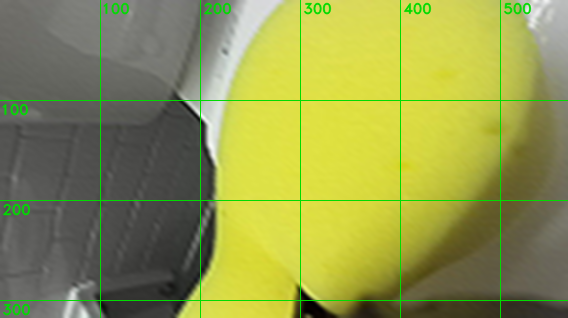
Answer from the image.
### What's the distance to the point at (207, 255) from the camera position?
~101.7 centimetres

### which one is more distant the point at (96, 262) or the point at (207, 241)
The point at (207, 241)

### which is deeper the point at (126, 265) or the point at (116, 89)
The point at (126, 265)

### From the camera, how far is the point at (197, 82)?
~42.7 centimetres

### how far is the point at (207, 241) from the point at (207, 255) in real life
~6.7 centimetres

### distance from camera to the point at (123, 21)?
~35.7 centimetres

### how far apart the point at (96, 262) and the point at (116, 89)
~54.6 centimetres

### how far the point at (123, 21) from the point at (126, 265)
~67.5 centimetres

